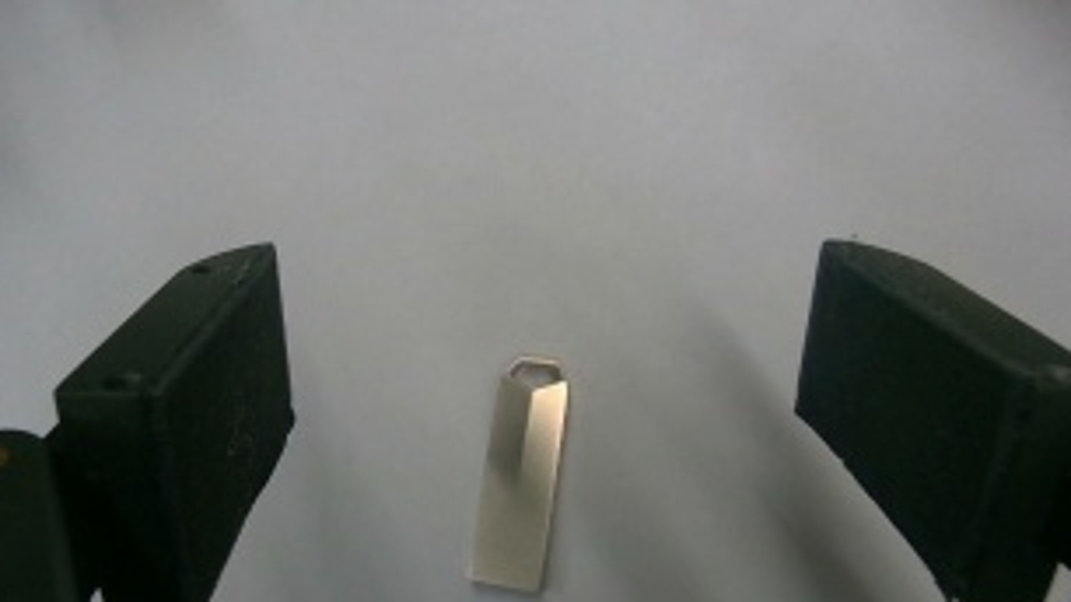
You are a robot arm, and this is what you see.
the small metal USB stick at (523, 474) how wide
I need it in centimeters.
It measures about 1.2 cm.
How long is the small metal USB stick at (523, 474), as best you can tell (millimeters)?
I'd guess 39 mm.
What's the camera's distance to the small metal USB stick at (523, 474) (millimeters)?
Roughly 128 mm from the viewpoint.
